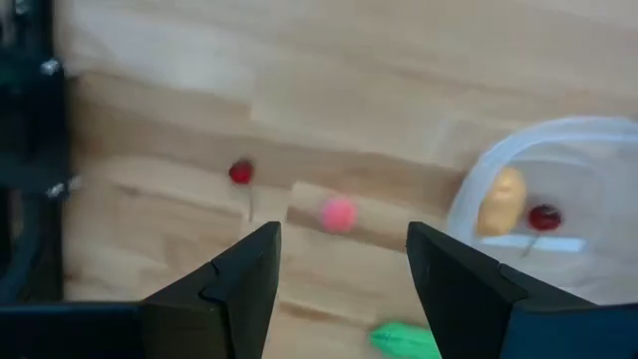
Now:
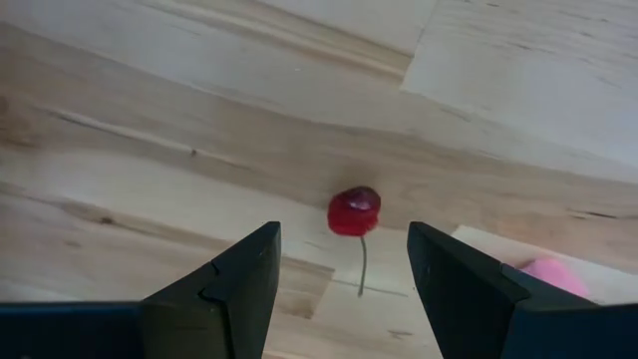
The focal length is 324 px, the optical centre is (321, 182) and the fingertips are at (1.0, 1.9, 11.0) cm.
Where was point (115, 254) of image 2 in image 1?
[137, 213]
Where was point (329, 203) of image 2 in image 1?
[230, 172]
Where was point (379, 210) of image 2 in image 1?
[251, 173]
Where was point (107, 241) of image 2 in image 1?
[134, 206]
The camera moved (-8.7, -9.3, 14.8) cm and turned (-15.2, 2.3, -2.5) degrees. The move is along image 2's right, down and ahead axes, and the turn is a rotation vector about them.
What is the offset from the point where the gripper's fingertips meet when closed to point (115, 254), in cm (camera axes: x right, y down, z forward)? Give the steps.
Match in image 1: (137, 213)
Lens distortion: small
Corrected for the turn = (137, 213) rotated by (15.2, -2.3, 2.5) degrees = (117, 117)
Shift in y = 117 - 254 = -137 px
Pixels from centre = 117 - 182 = -65 px
Depth = (focal length × move down - pixels from centre × move ahead) / shift = (324 × (-9.3) - (-65) × 14.8) / (-137) = (-3013.2 - (-962)) / (-137) = -2051.2 / (-137) = 15.0 cm
Right of the camera ≈ -9.7 cm
Down from the camera ≈ 3.4 cm
Offset = (right, down, depth) - fingertips = (-9.7, 3.4, 15.0) - (1.0, 1.9, 11.0) = (-10.7, 1.5, 4.0) cm
Is that point where the fingertips would close? no
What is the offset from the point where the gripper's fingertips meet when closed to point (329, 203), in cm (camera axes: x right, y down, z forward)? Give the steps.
Match in image 1: (230, 172)
Lens distortion: small
Corrected for the turn = (230, 172) rotated by (15.2, -2.3, 2.5) degrees = (214, 78)
Shift in y = 78 - 203 = -125 px
Pixels from centre = 78 - 182 = -104 px
Depth = (focal length × move down - pixels from centre × move ahead) / shift = (324 × (-9.3) - (-104) × 14.8) / (-125) = (-3013.2 - (-1539.2)) / (-125) = -1474 / (-125) = 11.8 cm
Right of the camera = (x - centre x) × depth / focal length = (329 - 321) × 11.8 / 324 = 0.3 cm
Down from the camera = (y - centre y) × depth / focal length = (203 - 182) × 11.8 / 324 = 0.8 cm
Offset = (right, down, depth) - fingertips = (0.3, 0.8, 11.8) - (1.0, 1.9, 11.0) = (-0.7, -1.1, 0.8) cm
Is that point where the fingertips would close? maybe
